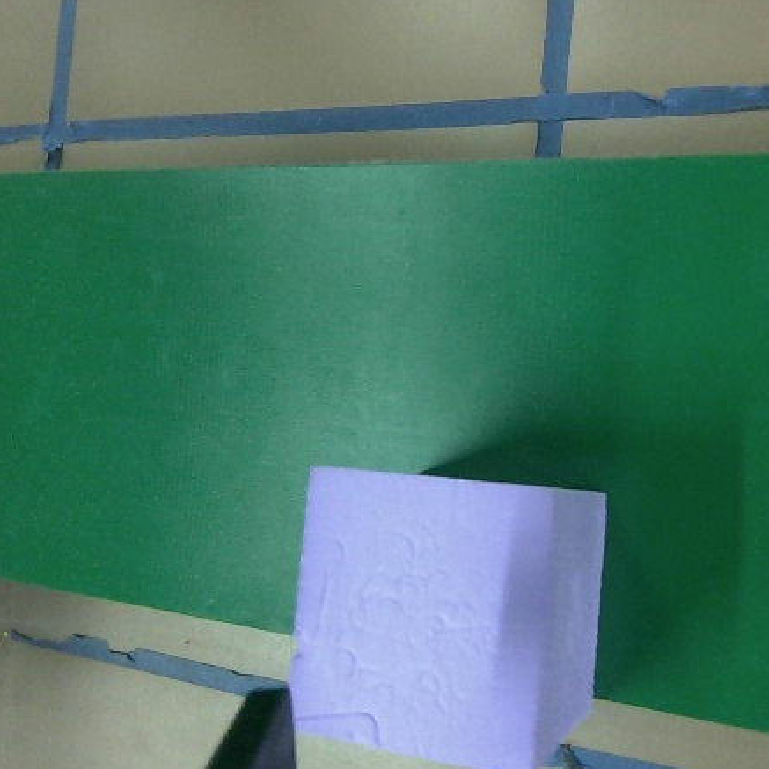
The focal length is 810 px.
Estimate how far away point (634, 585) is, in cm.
22.0
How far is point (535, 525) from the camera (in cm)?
17.3
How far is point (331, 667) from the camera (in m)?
0.183
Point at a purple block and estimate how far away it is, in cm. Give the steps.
Pixel: (447, 637)
Opposite edges: (433, 760), (460, 478)
Span in the image = sqrt((460 - 433)^2 + (760 - 478)^2) = 283 px
Physical span: about 6.0 cm
Depth = focal length * physical span / span in the image = 810 * 6.0 / 283 = 17.2 cm
